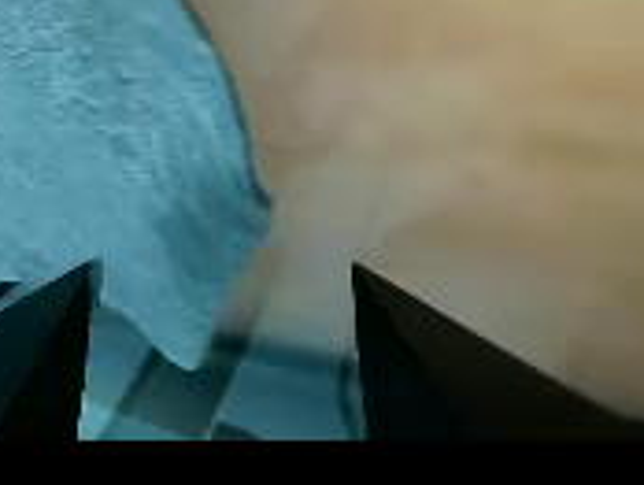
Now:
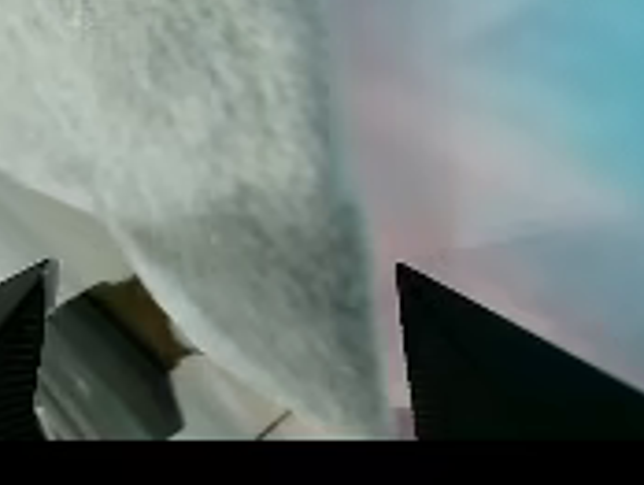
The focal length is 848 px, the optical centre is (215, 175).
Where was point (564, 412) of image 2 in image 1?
on the gripper
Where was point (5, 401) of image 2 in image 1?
on the gripper
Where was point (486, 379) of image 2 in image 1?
on the gripper
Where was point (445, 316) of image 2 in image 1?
on the gripper
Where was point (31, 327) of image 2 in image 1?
on the gripper
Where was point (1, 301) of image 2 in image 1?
on the gripper
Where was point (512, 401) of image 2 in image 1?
on the gripper
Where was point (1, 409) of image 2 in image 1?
on the gripper
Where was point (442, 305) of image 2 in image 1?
on the gripper
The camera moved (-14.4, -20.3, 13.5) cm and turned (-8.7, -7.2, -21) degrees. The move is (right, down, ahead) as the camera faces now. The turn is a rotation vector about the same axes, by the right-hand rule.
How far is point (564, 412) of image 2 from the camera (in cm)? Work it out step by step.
In image 1: it moves with the camera, so can't triangulate
Depth ~ 10.8 cm
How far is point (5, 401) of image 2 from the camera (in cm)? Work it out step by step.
In image 1: it moves with the camera, so can't triangulate
Depth ~ 14.1 cm
